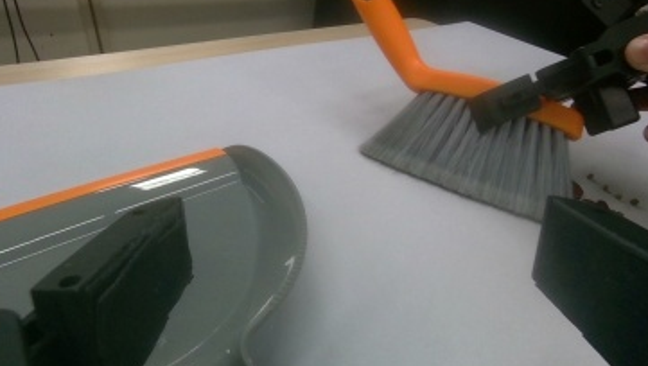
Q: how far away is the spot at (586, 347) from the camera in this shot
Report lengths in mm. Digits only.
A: 179
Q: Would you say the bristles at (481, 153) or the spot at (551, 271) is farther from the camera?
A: bristles at (481, 153)
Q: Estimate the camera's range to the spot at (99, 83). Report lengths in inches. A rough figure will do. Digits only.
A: 13
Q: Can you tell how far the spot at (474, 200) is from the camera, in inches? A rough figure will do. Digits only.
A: 10
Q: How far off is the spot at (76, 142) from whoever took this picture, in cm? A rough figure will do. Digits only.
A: 25
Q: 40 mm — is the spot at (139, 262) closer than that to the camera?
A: no
